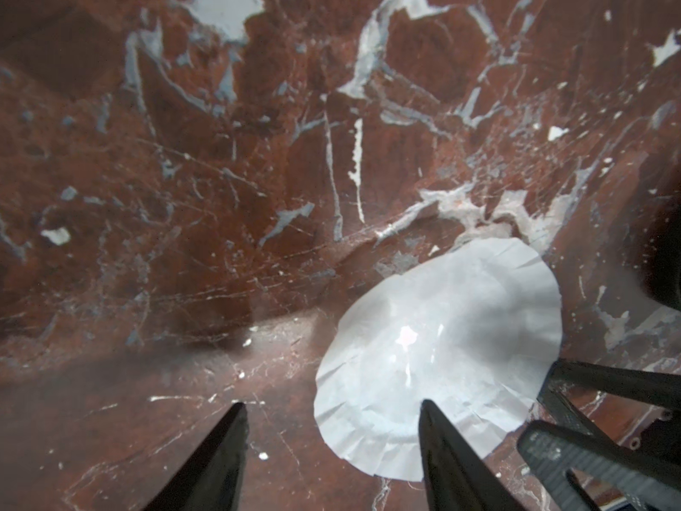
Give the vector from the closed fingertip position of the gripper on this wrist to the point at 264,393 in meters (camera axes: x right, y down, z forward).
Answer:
(-0.028, 0.004, 0.023)

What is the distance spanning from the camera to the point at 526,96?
0.10m

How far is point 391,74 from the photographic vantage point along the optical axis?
0.294ft

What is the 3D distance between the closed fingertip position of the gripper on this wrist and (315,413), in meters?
0.04

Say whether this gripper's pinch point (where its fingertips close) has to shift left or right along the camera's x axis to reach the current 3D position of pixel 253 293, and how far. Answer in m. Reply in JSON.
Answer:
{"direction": "left", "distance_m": 0.027}

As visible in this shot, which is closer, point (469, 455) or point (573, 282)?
point (469, 455)

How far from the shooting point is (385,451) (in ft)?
0.45

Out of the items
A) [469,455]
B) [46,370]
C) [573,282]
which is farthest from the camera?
[573,282]

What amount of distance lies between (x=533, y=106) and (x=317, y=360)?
0.12m

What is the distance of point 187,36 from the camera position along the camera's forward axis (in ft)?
0.24

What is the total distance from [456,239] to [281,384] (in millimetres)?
91

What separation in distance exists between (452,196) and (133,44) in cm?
10.7

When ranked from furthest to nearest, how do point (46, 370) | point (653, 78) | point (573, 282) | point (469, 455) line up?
point (573, 282), point (653, 78), point (46, 370), point (469, 455)

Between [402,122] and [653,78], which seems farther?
[653,78]

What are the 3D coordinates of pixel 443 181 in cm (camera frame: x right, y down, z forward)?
(3.8, -2.6, 10.7)

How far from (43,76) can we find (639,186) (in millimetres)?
219

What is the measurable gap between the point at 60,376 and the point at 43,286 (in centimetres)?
3.2

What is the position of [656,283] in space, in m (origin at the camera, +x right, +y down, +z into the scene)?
(0.170, 0.014, 0.162)

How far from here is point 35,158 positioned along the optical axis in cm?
7.2

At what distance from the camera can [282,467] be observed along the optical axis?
0.14m

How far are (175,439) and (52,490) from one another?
49mm

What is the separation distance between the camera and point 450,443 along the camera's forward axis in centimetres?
7.4

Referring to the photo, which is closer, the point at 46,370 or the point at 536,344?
the point at 46,370

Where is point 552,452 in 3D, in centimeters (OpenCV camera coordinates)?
(8.0, 7.0, 11.2)

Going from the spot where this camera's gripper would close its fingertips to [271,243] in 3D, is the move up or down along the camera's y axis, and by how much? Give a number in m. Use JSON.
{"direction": "up", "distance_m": 0.054}

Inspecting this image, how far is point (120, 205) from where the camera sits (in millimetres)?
81

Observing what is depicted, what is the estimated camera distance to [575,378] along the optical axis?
5.68 inches
